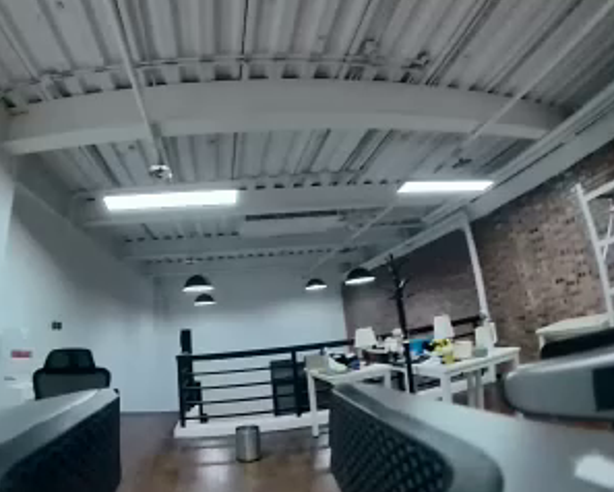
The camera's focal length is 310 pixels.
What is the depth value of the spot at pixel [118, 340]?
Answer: Approximately 441 centimeters
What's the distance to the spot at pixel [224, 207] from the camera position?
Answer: Approximately 374 centimeters
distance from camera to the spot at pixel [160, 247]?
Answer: Approximately 473 centimeters
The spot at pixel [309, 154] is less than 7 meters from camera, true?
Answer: Yes
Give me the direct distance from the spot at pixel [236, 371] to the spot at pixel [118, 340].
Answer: Approximately 211 centimeters
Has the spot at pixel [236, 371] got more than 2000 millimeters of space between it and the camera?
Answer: Yes
